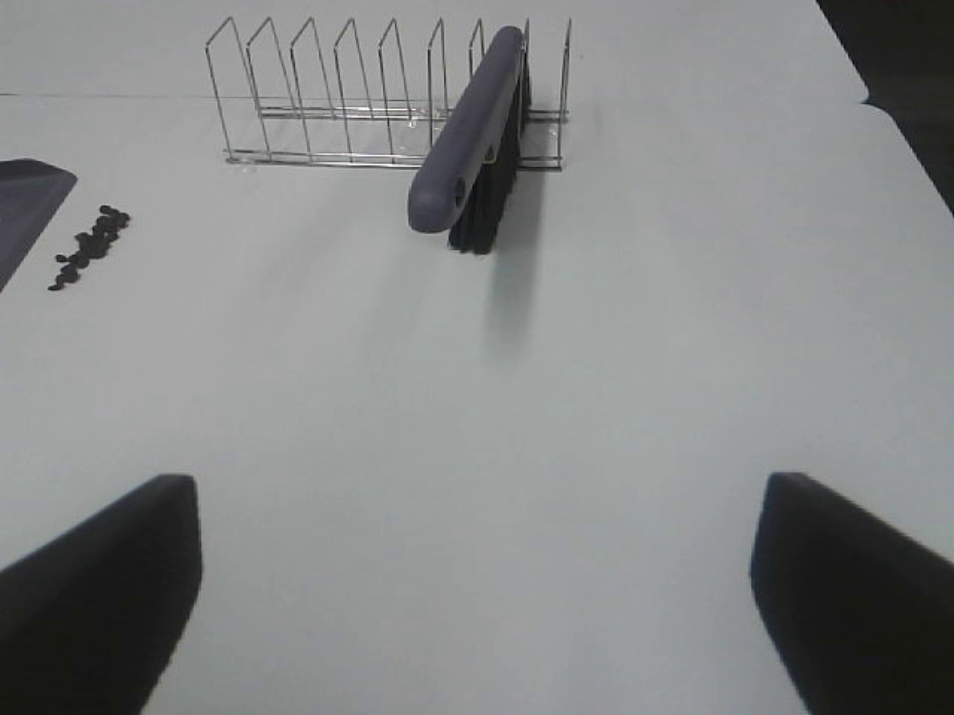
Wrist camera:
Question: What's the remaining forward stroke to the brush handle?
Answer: 30 cm more.

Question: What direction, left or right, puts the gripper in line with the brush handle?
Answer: Going by the photo, left.

